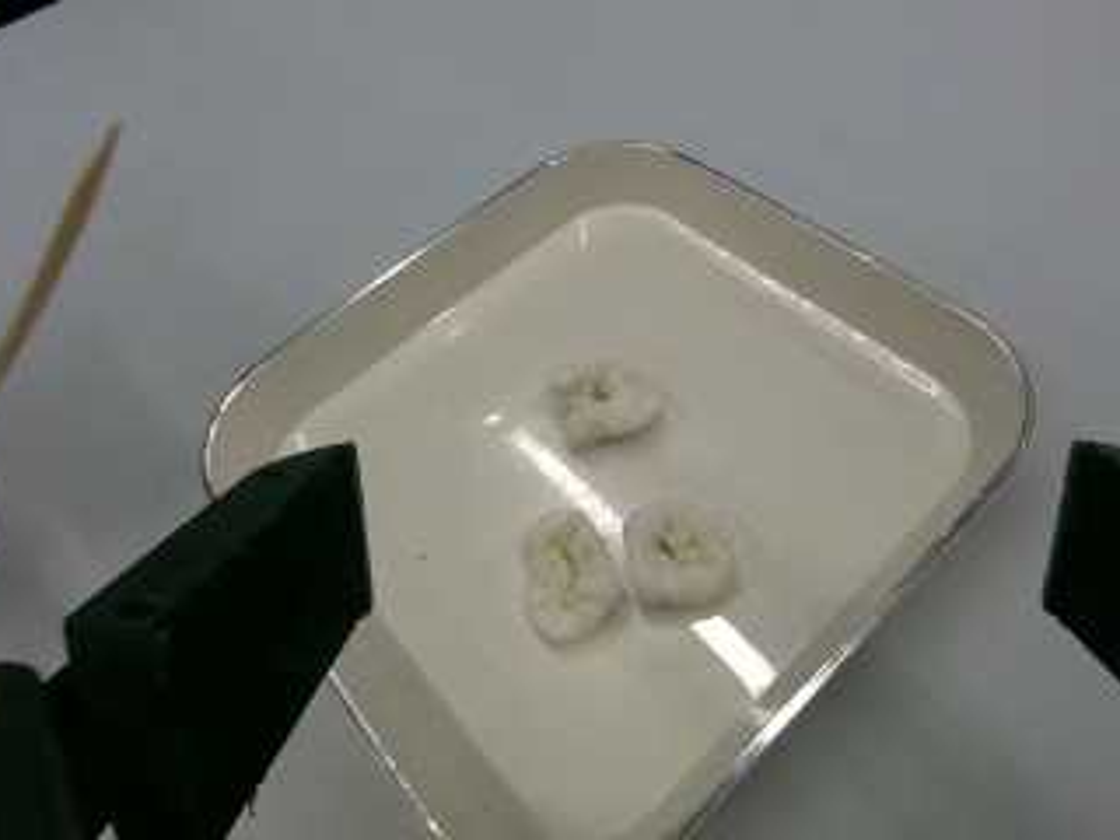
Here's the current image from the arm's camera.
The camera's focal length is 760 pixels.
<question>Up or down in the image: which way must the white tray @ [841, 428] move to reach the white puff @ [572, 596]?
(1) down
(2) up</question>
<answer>(1)</answer>
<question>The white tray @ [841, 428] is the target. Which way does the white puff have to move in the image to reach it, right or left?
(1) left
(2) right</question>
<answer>(2)</answer>
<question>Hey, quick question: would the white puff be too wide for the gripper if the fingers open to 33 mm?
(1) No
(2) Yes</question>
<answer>(1)</answer>
